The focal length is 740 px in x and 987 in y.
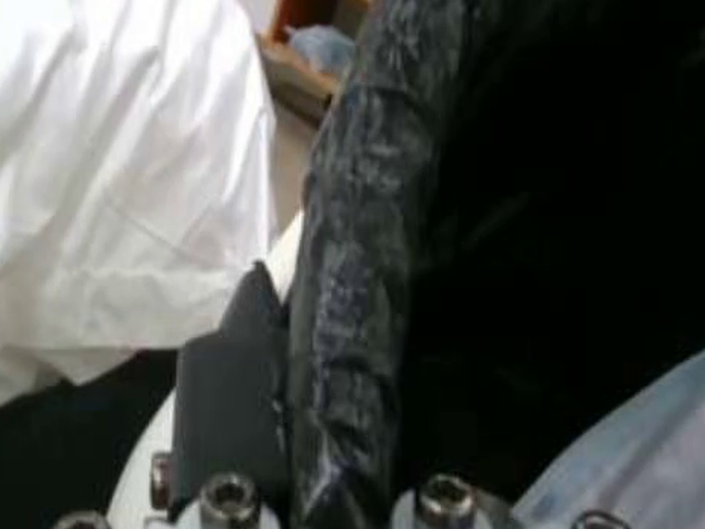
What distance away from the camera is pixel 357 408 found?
91 mm

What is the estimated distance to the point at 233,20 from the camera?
528 millimetres

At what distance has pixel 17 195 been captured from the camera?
37.0 centimetres

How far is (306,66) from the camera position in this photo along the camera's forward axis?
2038mm

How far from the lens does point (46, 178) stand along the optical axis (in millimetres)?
385

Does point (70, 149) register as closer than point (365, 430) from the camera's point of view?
No

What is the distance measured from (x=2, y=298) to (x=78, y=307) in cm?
6.0

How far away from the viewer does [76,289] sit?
431mm

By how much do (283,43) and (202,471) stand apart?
6.794ft

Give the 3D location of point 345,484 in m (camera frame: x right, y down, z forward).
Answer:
(-0.001, 0.019, 0.087)

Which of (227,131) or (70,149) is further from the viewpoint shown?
(227,131)

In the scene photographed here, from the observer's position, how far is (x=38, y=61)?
371 millimetres

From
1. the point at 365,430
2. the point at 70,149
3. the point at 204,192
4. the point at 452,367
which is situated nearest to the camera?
the point at 365,430

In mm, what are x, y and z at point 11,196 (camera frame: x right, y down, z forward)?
(-178, -27, 367)

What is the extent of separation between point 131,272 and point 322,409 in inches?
15.46

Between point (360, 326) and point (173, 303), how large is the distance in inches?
16.27

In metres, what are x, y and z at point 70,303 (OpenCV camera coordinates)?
(-0.171, 0.017, 0.430)

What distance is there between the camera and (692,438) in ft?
0.647

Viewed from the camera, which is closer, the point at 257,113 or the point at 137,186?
the point at 137,186

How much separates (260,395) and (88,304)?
1.219 feet

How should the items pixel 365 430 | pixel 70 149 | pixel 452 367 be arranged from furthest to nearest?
pixel 70 149 → pixel 452 367 → pixel 365 430

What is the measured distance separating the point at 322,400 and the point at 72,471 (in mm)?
473

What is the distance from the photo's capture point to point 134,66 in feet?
1.405
